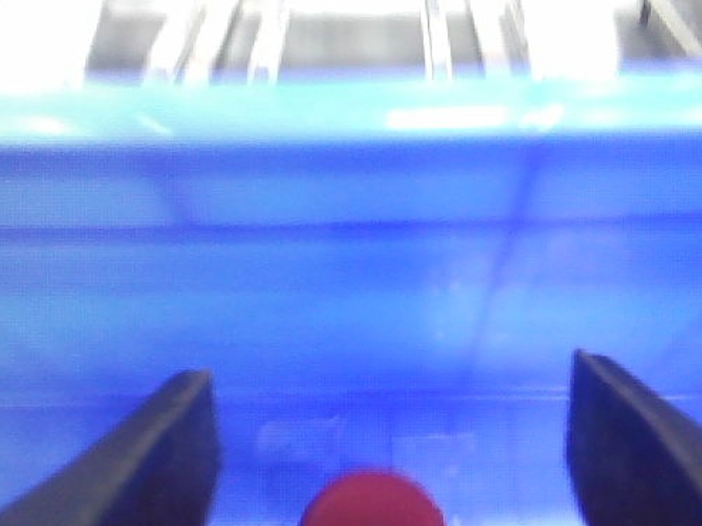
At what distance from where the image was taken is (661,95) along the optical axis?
128 millimetres

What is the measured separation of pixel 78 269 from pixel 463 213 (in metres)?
0.092

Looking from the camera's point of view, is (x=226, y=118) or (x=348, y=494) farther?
(x=348, y=494)

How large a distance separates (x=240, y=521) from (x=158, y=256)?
4.83 inches

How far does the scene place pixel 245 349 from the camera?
215 mm

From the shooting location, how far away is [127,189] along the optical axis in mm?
140

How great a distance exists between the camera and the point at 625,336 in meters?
0.200

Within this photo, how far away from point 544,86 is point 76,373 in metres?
0.180

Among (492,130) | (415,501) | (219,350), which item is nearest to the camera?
(492,130)

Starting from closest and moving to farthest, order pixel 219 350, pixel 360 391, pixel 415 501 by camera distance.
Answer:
pixel 415 501
pixel 219 350
pixel 360 391

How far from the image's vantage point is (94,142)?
0.424 feet

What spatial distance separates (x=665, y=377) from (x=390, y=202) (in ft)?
0.454

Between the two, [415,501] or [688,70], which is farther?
[415,501]

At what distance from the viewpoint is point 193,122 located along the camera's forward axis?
5.08 inches

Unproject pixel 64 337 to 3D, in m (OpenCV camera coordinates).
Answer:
(-0.082, 0.021, 0.209)

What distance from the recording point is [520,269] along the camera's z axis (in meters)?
0.166

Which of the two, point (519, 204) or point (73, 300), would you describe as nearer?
point (519, 204)

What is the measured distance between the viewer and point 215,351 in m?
0.218

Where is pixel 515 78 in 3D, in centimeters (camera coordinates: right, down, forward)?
(3.2, -3.6, 13.3)

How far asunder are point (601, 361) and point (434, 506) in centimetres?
8.4

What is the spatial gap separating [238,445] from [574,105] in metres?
0.181

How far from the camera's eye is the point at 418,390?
0.821ft

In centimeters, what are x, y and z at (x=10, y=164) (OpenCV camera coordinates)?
(-6.3, -1.8, 13.3)
